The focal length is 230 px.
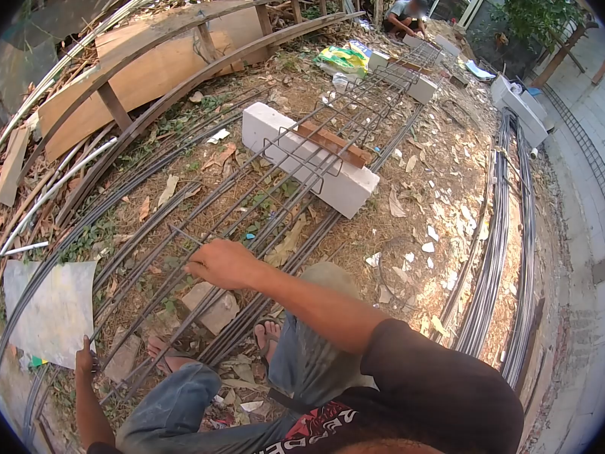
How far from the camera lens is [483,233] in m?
1.102

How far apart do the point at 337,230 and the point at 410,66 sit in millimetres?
1405

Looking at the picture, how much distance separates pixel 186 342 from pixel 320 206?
2.352 feet

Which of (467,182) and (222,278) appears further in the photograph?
(467,182)

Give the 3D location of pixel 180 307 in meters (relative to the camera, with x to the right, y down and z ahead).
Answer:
(-0.396, 0.262, 0.651)

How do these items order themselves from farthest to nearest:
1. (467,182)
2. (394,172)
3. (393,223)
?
(467,182), (394,172), (393,223)

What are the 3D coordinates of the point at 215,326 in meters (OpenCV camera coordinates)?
(-0.278, 0.318, 0.662)

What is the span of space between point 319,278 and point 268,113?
0.694 meters

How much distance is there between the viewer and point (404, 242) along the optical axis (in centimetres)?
96.8

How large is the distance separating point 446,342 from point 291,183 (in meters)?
1.006

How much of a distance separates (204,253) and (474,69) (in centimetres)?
457.9

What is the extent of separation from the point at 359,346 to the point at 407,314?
0.634 meters

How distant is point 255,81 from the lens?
115.3cm

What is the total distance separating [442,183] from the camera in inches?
46.11

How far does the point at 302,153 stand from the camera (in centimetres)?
77.4

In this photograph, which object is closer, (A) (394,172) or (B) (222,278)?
(B) (222,278)

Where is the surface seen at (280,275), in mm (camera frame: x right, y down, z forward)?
(-34, 76, 355)

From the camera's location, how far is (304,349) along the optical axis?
1.372 ft

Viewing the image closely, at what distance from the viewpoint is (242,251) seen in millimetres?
372

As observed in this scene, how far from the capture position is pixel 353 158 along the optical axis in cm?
74.9

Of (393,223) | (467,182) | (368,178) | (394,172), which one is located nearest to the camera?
(368,178)

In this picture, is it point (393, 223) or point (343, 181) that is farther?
point (393, 223)

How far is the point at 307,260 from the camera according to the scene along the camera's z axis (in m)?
0.850
